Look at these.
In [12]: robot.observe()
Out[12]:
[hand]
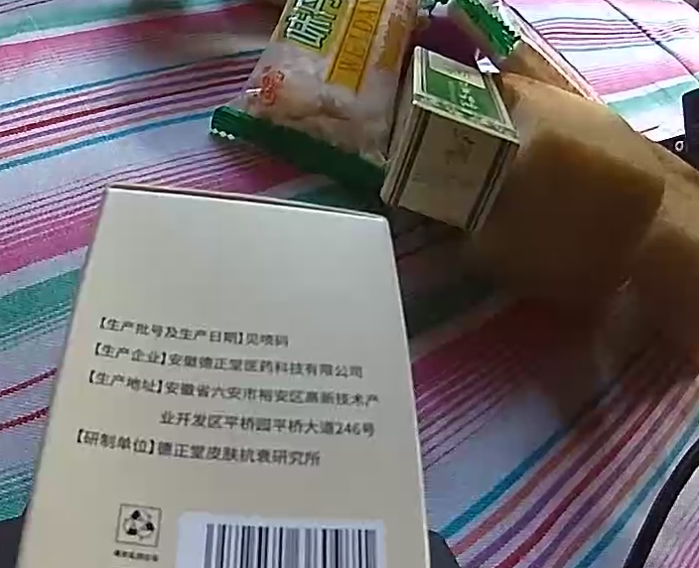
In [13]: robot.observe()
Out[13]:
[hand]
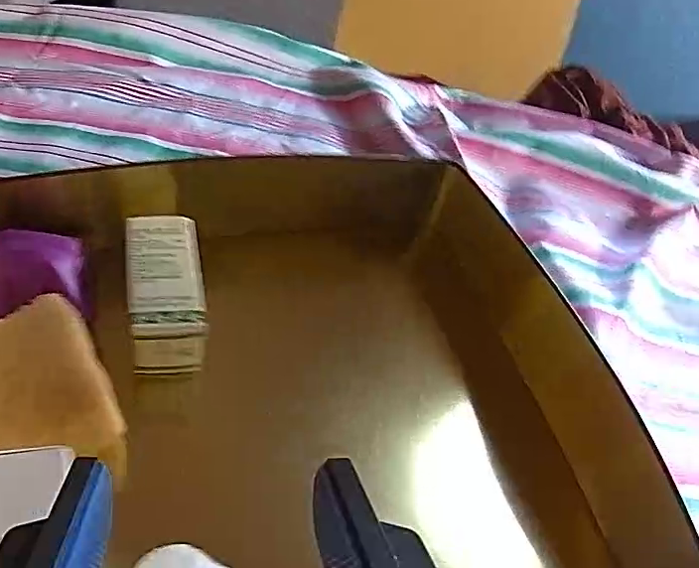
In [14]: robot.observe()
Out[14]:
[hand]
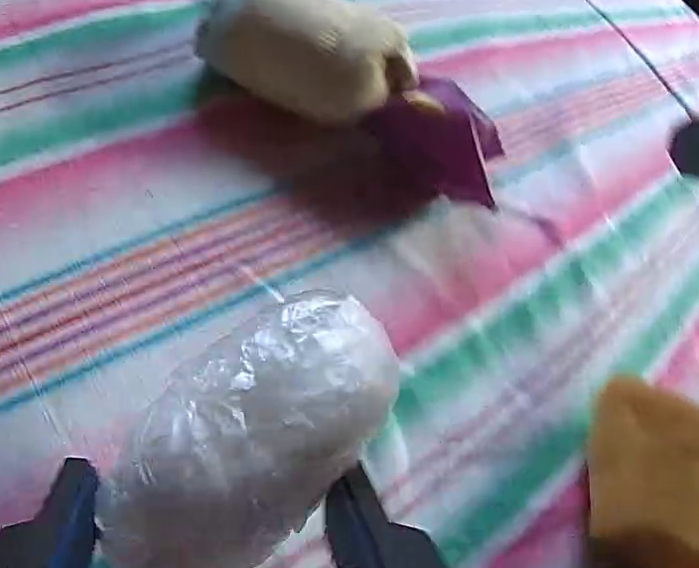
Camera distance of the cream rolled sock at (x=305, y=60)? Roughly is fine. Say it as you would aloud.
Twenty centimetres.

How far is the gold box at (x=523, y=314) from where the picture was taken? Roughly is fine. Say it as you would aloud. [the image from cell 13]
Thirty centimetres.

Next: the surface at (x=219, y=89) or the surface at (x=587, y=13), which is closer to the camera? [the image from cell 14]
The surface at (x=219, y=89).

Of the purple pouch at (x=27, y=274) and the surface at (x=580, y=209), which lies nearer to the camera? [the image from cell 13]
The purple pouch at (x=27, y=274).

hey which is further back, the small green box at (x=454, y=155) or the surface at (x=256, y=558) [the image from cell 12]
The small green box at (x=454, y=155).

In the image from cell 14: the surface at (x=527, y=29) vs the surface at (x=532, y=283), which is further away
The surface at (x=527, y=29).

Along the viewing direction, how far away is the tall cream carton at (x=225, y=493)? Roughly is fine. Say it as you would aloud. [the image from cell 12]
Eight centimetres.

